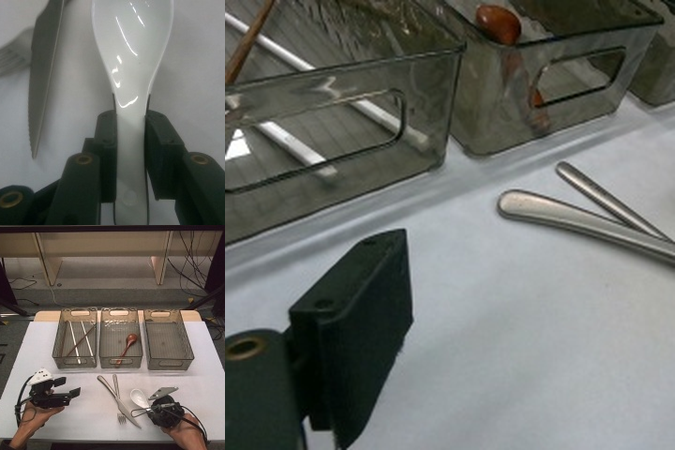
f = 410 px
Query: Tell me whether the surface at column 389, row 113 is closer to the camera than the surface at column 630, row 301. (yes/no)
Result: No
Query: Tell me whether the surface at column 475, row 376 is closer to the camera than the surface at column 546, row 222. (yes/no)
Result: Yes
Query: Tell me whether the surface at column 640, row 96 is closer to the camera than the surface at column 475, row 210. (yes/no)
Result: No
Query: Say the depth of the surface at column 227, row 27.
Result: 31.0 centimetres
